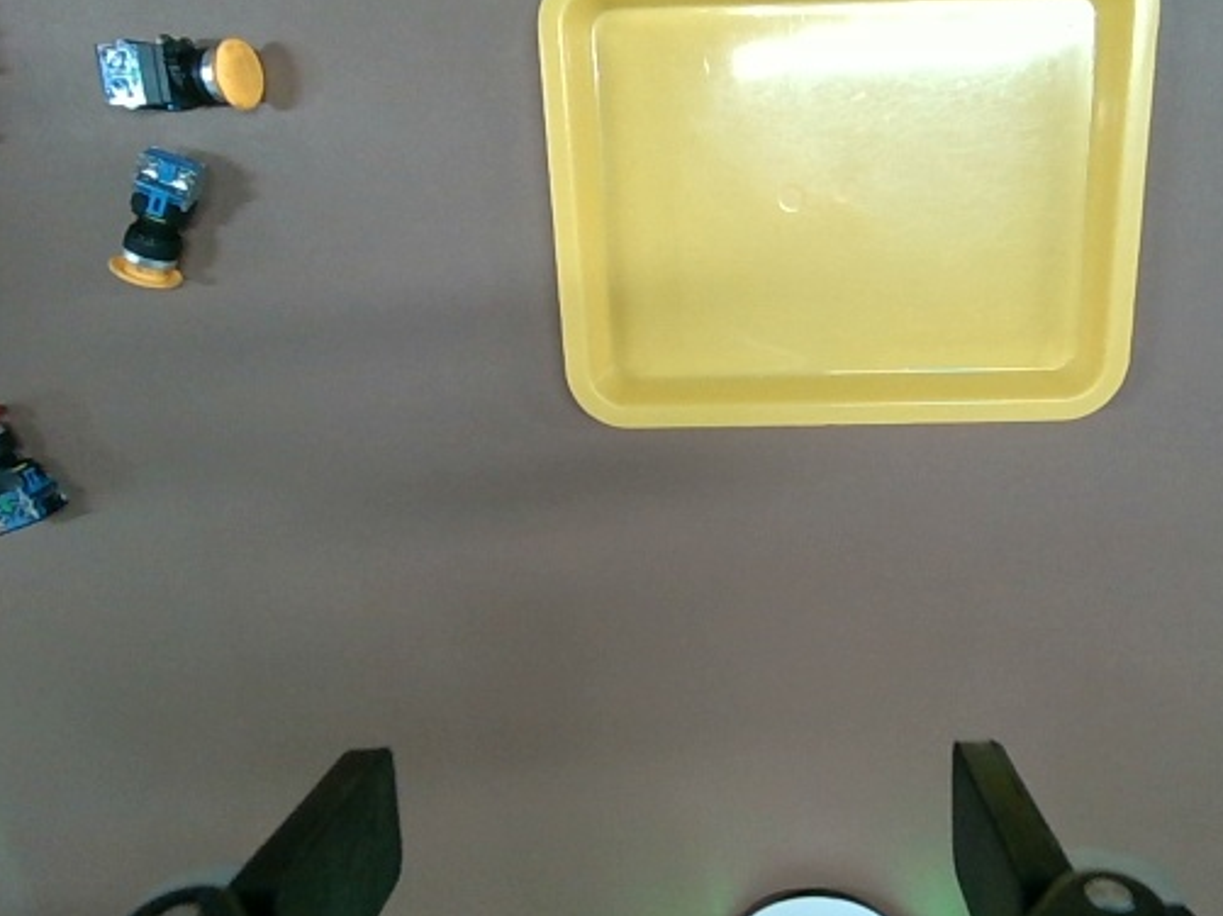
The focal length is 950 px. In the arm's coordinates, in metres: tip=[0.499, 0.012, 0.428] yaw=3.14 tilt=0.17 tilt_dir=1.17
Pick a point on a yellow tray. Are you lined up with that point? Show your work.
Yellow tray: pixel (851, 183)
Going straight down, the gripper lands at: (761, 323)
Error right in the image: about 0.054 m
Error up in the image: about 0.083 m
Image right, in the arm's axes = (cos(yaw), sin(yaw)) = (cos(3.14), sin(3.14)) = (-1.000, 0.002)
Image up, in the arm's axes = (-sin(yaw), cos(yaw)) = (-0.002, -1.000)
Move = error right * image right + error up * image up = 0.054 * (-1.000, 0.002) + 0.083 * (-0.002, -1.000) = (-0.054, -0.083) m
Goal = tip + move = (0.499, 0.012) + (-0.054, -0.083) = (0.445, -0.071) m
Distance to move = sqrt((-0.054)^2 + (-0.083)^2) = 0.099 m
Lined up (within 0.02 m)? 0.099 >= 0.02, so no
